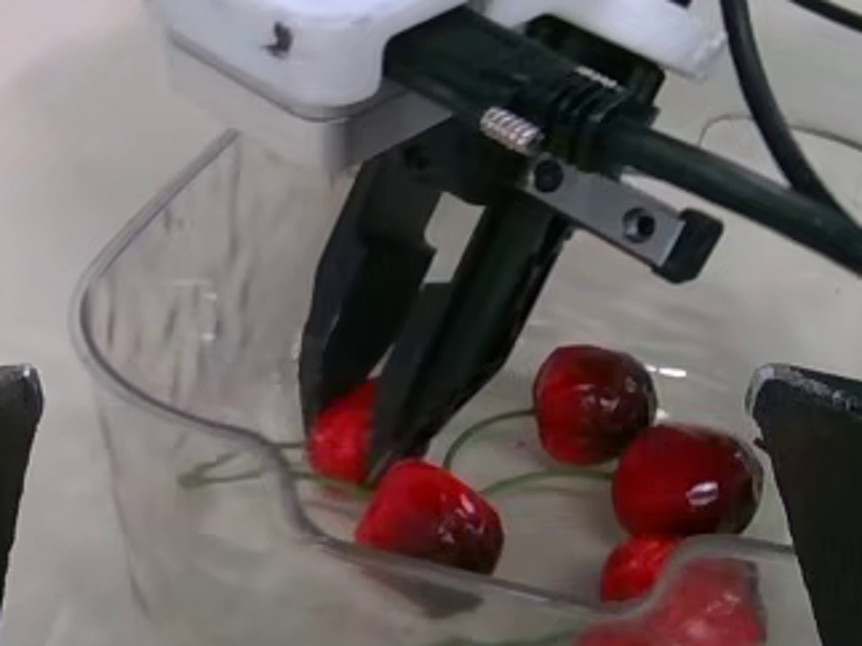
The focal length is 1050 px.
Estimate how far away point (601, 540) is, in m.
0.243
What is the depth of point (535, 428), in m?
0.266
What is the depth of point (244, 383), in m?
0.268
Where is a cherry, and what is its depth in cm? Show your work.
Location: (596, 399)
Edge pixels: (535, 405), (655, 405)
Size in the image = 655 − 535 = 120 px
True size ≈ 2.8 cm
Distance from the camera = focal length × true size / size in the image = 1050 × 2.8 / 120 = 24.5 cm
